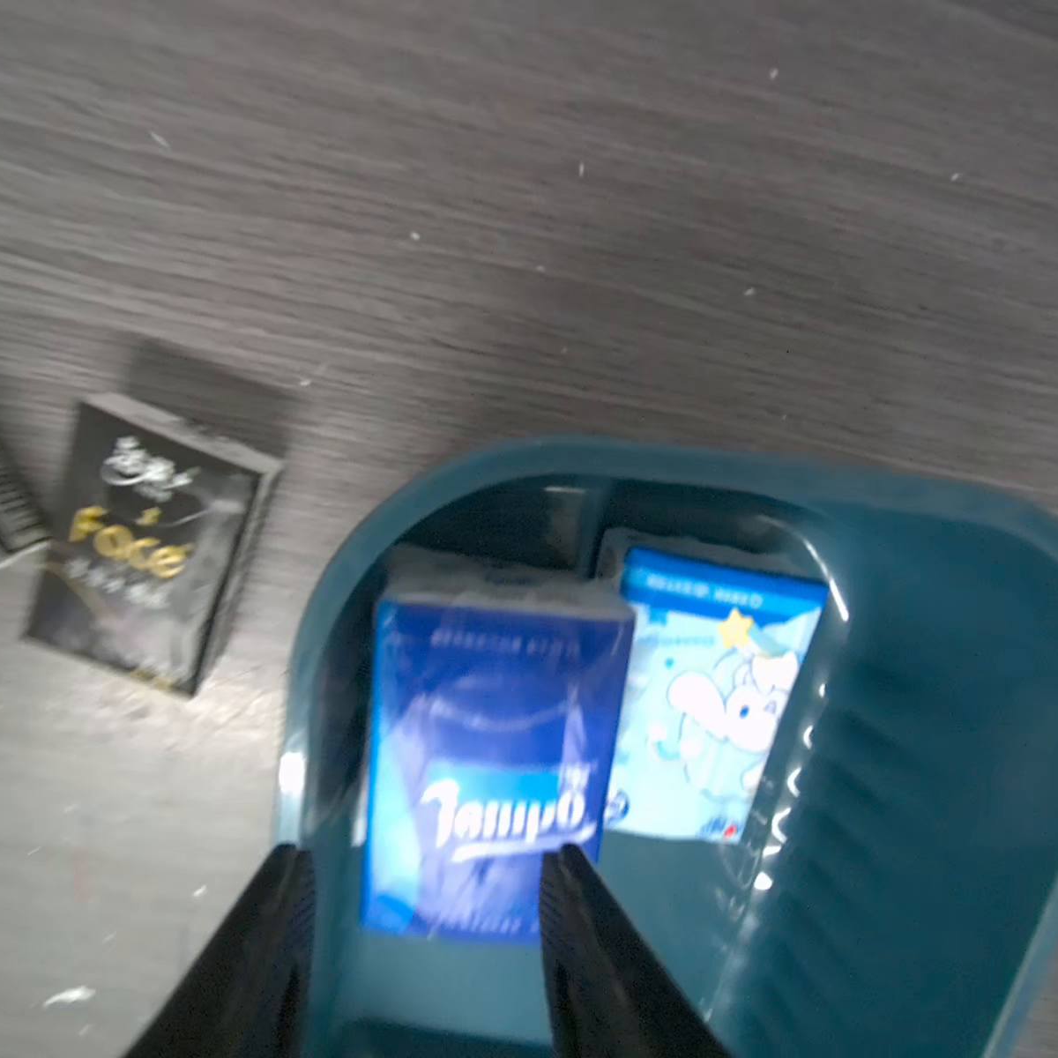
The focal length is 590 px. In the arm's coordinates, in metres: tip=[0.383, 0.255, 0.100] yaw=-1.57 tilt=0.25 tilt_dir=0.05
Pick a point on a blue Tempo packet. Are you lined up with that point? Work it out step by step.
Blue Tempo packet: pixel (494, 733)
Spot straight below the gripper: (447, 772)
Offset right in the image ≈ 0.009 m
Offset up in the image ≈ 0.008 m
Image right, in the arm's axes = (cos(yaw), sin(yaw)) = (cos(-1.57), sin(-1.57)) = (0.001, -1.000)
Image up, in the arm's axes = (-sin(yaw), cos(yaw)) = (1.000, 0.001)
Move = offset right * image right + offset up * image up = 0.009 * (0.001, -1.000) + 0.008 * (1.000, 0.001) = (0.008, -0.009) m
Goal = tip + move = (0.383, 0.255) + (0.008, -0.009) = (0.391, 0.246) m
Distance to move = sqrt(0.008^2 + (-0.009)^2) = 0.012 m
Lined up (within 0.02 m)? 0.012 < 0.02, so yes
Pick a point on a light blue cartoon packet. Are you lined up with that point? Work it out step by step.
Light blue cartoon packet: pixel (712, 697)
Spot straight below the gripper: (447, 772)
Offset right in the image ≈ 0.066 m
Offset up in the image ≈ 0.001 m
Image right, in the arm's axes = (cos(yaw), sin(yaw)) = (cos(-1.57), sin(-1.57)) = (0.001, -1.000)
Image up, in the arm's axes = (-sin(yaw), cos(yaw)) = (1.000, 0.001)
Move = offset right * image right + offset up * image up = 0.066 * (0.001, -1.000) + 0.001 * (1.000, 0.001) = (0.001, -0.066) m
Goal = tip + move = (0.383, 0.255) + (0.001, -0.066) = (0.384, 0.189) m
Distance to move = sqrt(0.001^2 + (-0.066)^2) = 0.066 m
Lined up (within 0.02 m)? 0.066 >= 0.02, so no
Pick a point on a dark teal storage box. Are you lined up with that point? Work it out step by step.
Dark teal storage box: pixel (996, 733)
Spot straight below the gripper: (447, 772)
Offset right in the image ≈ 0.124 m
Offset up in the image ≈ 0.001 m
Image right, in the arm's axes = (cos(yaw), sin(yaw)) = (cos(-1.57), sin(-1.57)) = (0.001, -1.000)
Image up, in the arm's axes = (-sin(yaw), cos(yaw)) = (1.000, 0.001)
Move = offset right * image right + offset up * image up = 0.124 * (0.001, -1.000) + 0.001 * (1.000, 0.001) = (0.001, -0.124) m
Goal = tip + move = (0.383, 0.255) + (0.001, -0.124) = (0.384, 0.131) m
Distance to move = sqrt(0.001^2 + (-0.124)^2) = 0.124 m
Lined up (within 0.02 m)? 0.124 >= 0.02, so no
